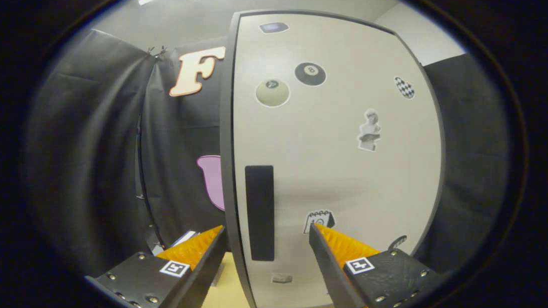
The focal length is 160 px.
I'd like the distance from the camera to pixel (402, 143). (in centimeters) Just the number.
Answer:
18.4
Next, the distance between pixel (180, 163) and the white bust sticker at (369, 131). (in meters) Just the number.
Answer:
0.713
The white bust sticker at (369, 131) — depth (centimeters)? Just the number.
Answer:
18.7
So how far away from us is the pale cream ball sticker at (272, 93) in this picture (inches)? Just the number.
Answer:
7.6
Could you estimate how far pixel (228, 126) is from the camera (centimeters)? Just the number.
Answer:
19.5
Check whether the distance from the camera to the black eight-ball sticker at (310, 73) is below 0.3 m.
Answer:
yes
